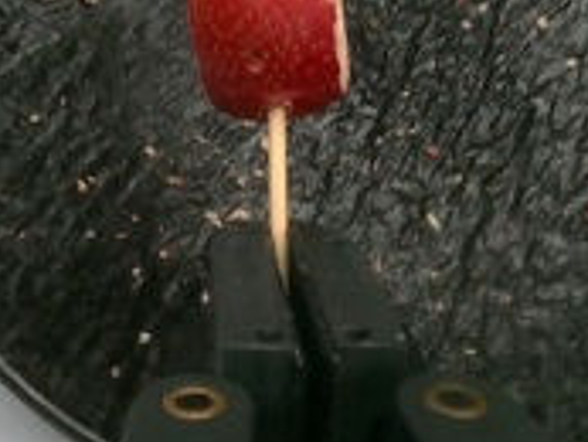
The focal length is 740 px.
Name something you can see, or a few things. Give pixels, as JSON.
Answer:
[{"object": "thin wooden skewer", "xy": [277, 181]}]

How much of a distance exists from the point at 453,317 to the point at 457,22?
8.4 centimetres

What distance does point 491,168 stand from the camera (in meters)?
0.18

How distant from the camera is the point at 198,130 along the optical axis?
0.542 feet

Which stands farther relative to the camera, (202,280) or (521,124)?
(521,124)

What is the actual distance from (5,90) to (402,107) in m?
0.09

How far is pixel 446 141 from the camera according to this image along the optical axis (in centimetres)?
18.3

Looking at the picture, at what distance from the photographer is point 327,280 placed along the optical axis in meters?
0.09

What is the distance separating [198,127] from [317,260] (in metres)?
0.08

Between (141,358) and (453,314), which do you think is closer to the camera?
(141,358)

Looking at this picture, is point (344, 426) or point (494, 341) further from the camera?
point (494, 341)

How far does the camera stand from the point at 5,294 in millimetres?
127

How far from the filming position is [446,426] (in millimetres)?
68

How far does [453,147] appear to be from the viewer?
0.597 feet

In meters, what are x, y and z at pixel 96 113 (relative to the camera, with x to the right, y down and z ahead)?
(-0.043, -0.023, 0.158)

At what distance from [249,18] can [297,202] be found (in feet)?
0.27

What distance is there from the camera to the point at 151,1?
17.7 centimetres

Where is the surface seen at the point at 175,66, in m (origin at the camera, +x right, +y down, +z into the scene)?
(-0.028, -0.036, 0.171)
